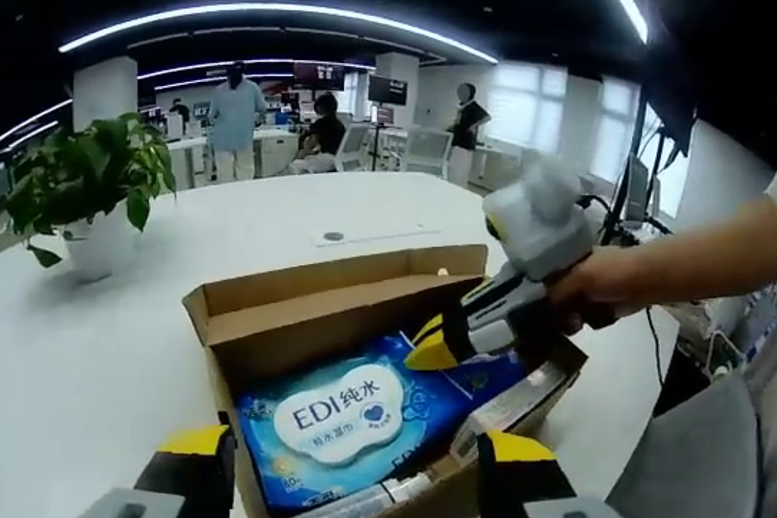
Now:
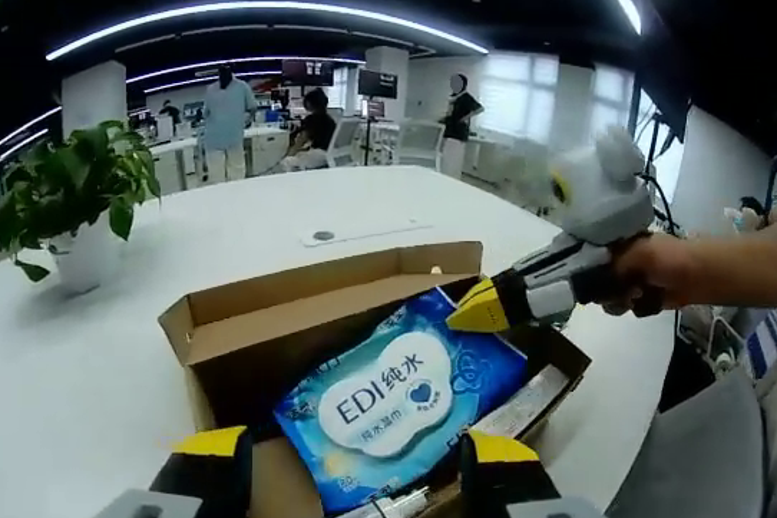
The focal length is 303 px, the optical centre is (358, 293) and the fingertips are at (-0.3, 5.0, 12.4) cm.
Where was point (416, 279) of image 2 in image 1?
[424, 278]
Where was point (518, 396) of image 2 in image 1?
[517, 388]
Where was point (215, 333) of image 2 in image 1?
[230, 322]
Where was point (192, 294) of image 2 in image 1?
[207, 285]
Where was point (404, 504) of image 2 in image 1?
[411, 485]
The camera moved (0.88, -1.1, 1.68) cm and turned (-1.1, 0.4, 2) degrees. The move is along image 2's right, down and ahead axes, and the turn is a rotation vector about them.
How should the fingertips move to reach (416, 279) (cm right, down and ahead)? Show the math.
Match in image 1: (424, 278)
Lens distortion: small
Without the rotation = (424, 278) rotated by (1.1, -0.4, -2) degrees = (421, 270)
Shift in y = 270 - 279 = -9 px, too small to triangulate
Depth by eye ≈ 35.7 cm
Right of the camera ≈ 7.0 cm
Down from the camera ≈ -1.7 cm
From the fingertips = (right, down, depth) - fingertips = (7.0, -1.7, 35.7) - (-0.3, 5.0, 12.4) = (7.3, -6.7, 23.3) cm
Would the fingertips close on that exact spot? no
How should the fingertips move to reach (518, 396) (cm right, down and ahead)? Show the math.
Match in image 1: (517, 388)
Lens distortion: too large to triangulate
Depth by eye ≈ 20.2 cm
Right of the camera ≈ 12.5 cm
Down from the camera ≈ 8.0 cm
From the fingertips = (right, down, depth) - fingertips = (12.5, 8.0, 20.2) - (-0.3, 5.0, 12.4) = (12.8, 3.0, 7.8) cm
Would the fingertips close on that exact spot? no
